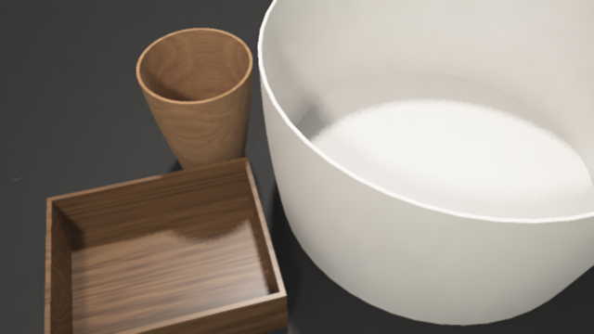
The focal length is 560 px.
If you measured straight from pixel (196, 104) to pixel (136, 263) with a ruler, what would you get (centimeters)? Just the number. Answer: 7.6
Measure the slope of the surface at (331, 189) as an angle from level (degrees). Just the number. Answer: 89
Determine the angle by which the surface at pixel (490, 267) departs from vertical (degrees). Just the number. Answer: 3
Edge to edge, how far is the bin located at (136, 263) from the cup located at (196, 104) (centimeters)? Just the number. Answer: 0.6
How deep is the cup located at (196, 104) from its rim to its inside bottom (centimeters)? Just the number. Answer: 5.8
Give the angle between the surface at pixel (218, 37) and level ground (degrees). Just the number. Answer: 86
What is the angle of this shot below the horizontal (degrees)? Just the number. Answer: 51
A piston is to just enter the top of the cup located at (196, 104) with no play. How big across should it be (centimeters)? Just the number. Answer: 4.5
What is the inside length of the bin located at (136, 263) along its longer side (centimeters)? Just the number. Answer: 8.1
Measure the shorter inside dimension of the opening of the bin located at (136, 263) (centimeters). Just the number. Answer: 6.5
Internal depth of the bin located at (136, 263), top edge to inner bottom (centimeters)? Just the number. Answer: 2.5
